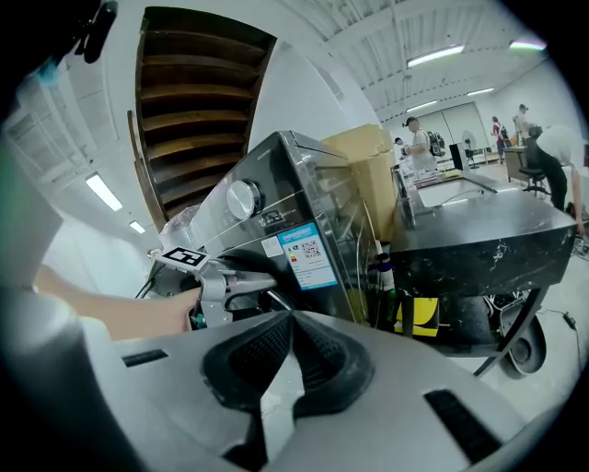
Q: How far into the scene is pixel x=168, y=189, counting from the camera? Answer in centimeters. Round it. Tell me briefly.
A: Looking through the camera, pixel x=168, y=189 is about 122 centimeters away.
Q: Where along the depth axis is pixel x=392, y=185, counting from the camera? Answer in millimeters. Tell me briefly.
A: From the lens, pixel x=392, y=185 is about 562 millimeters away.
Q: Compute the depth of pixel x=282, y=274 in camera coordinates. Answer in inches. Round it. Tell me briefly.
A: In camera coordinates, pixel x=282, y=274 has a depth of 10 inches.
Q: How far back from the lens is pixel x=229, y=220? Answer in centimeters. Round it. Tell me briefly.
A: Pixel x=229, y=220 is at a depth of 27 centimeters.
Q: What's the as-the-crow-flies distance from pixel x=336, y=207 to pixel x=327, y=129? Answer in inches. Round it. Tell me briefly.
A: Pixel x=336, y=207 and pixel x=327, y=129 are 50 inches apart.
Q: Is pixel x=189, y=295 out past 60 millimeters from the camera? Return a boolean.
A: true
